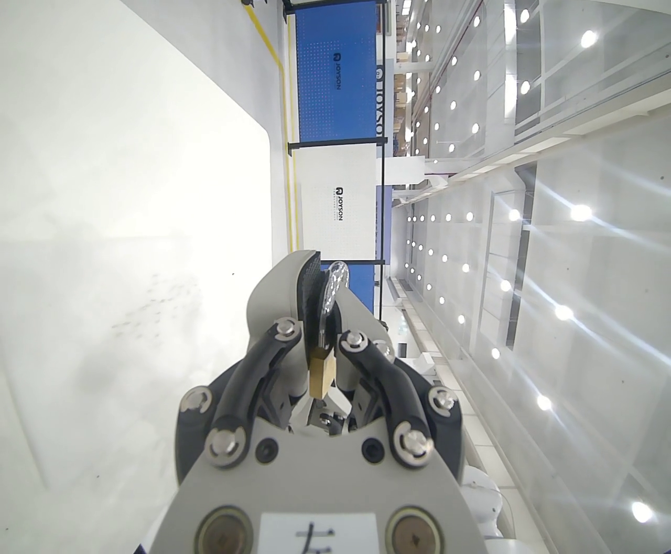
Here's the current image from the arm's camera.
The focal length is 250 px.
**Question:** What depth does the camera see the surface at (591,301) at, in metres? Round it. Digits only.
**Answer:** 3.7

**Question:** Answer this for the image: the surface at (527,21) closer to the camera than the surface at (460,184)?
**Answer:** yes

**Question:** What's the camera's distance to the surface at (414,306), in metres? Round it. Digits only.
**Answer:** 8.3

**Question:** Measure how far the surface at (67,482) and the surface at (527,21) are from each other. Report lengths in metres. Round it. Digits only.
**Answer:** 7.5

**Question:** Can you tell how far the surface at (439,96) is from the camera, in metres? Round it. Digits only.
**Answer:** 6.9

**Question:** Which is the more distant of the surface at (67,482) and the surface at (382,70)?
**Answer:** surface at (382,70)

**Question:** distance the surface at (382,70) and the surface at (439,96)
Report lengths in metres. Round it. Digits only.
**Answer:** 5.7

